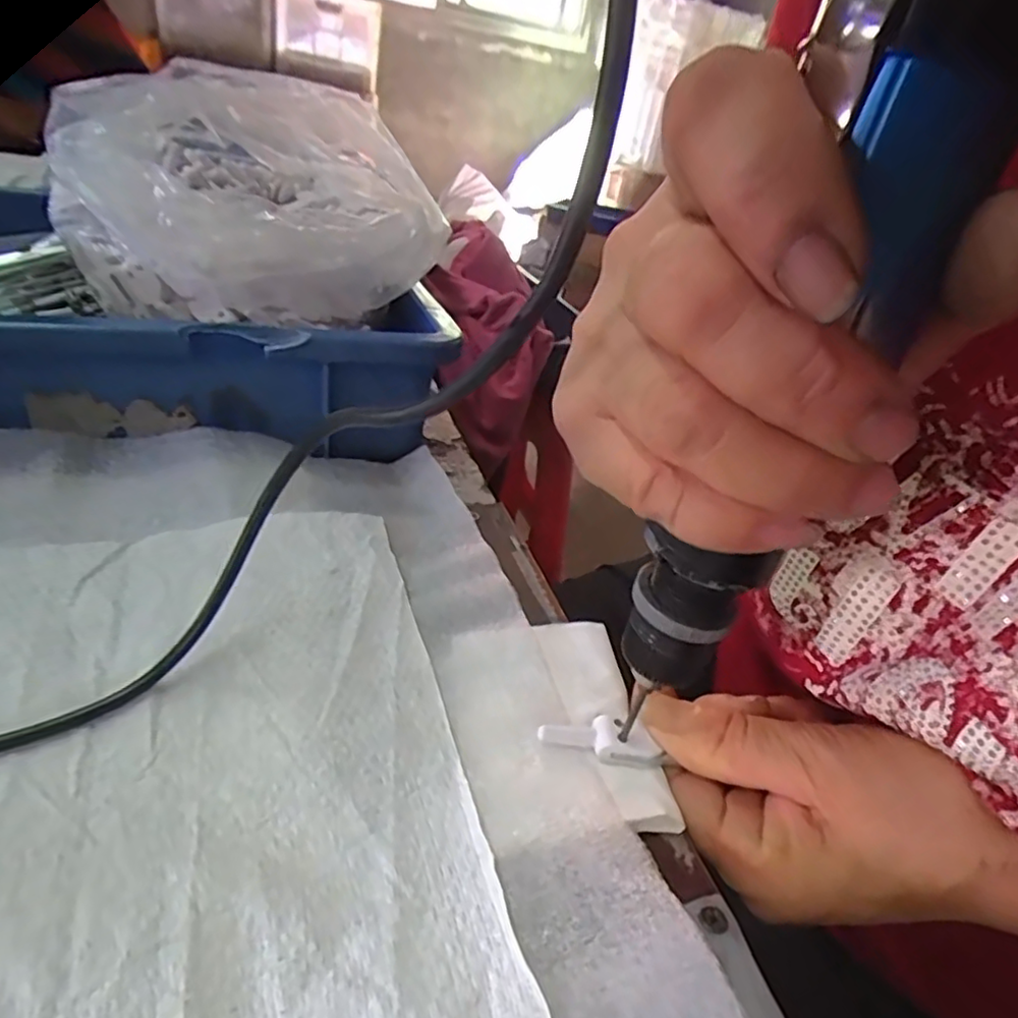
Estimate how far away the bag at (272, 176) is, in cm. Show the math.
Edge pixels: (49, 211), (451, 229)
Physical size ~ 22.6 cm
Size in pixels = sqrt((451 - 49)**2 + (229 - 211)**2) = 402 px
Focal length ~ 650 px
Depth = focal length * physical size / size in pixels = 650 * 22.6 / 402 = 36.5 cm
